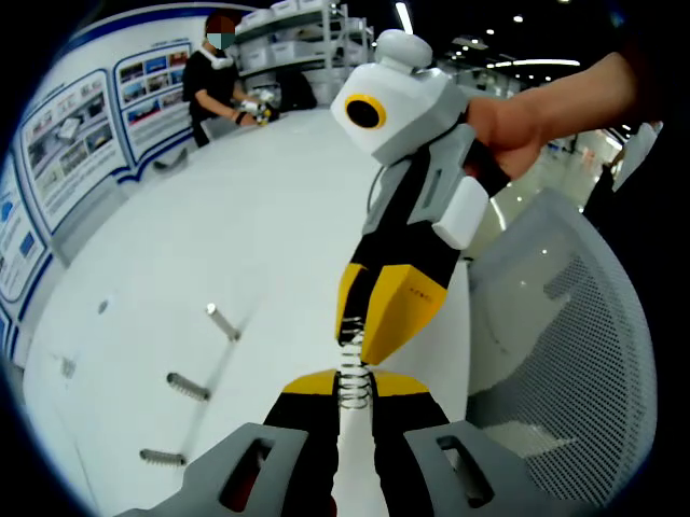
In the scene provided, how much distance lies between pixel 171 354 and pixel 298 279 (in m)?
0.20

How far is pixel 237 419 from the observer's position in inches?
6.37

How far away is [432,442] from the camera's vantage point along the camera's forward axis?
0.05 m

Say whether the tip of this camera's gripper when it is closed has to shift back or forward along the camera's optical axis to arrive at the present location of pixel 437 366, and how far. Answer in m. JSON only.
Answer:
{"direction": "forward", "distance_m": 0.081}

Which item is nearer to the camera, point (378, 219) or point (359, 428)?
point (378, 219)

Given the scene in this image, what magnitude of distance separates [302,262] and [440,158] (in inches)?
9.06

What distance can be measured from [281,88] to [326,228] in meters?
2.17

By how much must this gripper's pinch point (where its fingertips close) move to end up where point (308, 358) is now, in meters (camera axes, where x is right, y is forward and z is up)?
(-0.043, 0.095, -0.035)

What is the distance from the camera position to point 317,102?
1.80 metres

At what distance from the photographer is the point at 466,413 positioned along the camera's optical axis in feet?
0.59

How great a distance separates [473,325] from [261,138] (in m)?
1.00

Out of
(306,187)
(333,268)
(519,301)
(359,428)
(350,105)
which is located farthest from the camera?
(306,187)

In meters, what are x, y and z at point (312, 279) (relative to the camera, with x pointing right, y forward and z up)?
(-0.045, 0.280, -0.020)

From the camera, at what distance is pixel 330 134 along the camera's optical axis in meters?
0.76

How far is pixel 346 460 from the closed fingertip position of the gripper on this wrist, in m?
0.11

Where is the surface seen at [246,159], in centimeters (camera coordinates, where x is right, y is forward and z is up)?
(-32.9, 62.9, 33.3)

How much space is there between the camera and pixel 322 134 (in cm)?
76.8

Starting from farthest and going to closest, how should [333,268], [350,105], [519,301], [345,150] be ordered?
[345,150]
[333,268]
[519,301]
[350,105]

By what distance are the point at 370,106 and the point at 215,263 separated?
0.31 meters

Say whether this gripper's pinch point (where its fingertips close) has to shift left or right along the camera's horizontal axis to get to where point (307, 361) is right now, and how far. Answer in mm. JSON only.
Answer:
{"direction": "left", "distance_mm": 44}

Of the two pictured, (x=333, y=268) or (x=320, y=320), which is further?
(x=333, y=268)

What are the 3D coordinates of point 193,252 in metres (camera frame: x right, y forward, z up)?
(-0.266, 0.328, 0.019)

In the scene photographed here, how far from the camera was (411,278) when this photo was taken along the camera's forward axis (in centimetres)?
9.3

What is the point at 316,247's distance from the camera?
0.32 metres

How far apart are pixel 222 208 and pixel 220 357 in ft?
1.08

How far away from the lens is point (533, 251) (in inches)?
7.48
